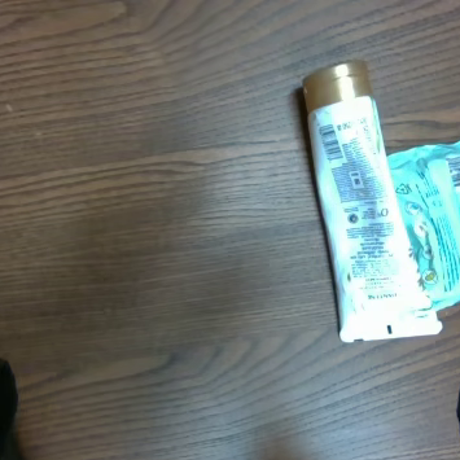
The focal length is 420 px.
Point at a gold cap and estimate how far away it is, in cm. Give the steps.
Location: (336, 83)
Edge pixels: (305, 94), (368, 74)
Apparent span = √((368 − 305)² + (94 − 74)²) = 66 px
Physical span ≈ 4.6 cm
Depth = focal length × physical span / apparent span = 420 × 4.6 / 66 = 29.3 cm
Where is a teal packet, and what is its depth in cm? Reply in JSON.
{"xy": [454, 252], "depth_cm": 31.8}
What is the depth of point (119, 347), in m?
0.35
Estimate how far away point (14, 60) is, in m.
0.33
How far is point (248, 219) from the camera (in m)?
0.34
